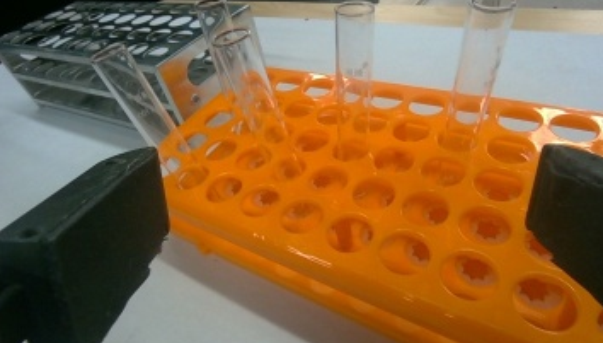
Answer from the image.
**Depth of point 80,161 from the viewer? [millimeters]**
About 314 millimeters from the camera.

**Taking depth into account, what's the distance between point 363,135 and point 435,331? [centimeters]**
Estimated: 9.6 centimeters.

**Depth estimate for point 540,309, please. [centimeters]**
Roughly 11.3 centimeters from the viewpoint.

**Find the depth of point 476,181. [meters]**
It's about 0.150 meters away.

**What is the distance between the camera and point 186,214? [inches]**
Approximately 7.0 inches.

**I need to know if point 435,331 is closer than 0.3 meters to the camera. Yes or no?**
yes

